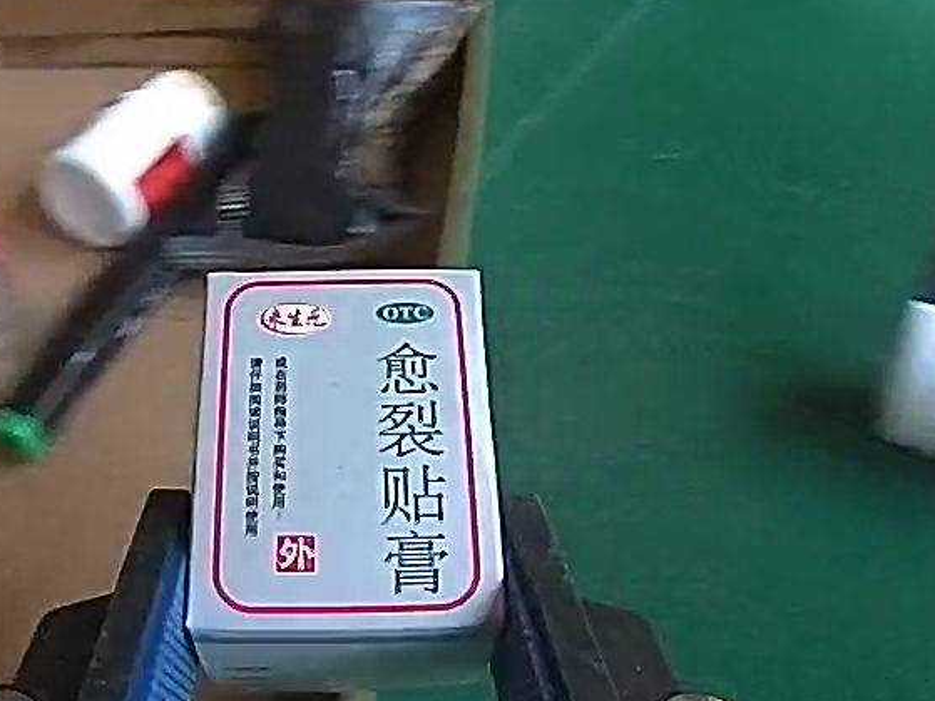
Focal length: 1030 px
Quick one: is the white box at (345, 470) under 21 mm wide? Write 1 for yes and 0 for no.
0
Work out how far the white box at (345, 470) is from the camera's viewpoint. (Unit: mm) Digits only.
107
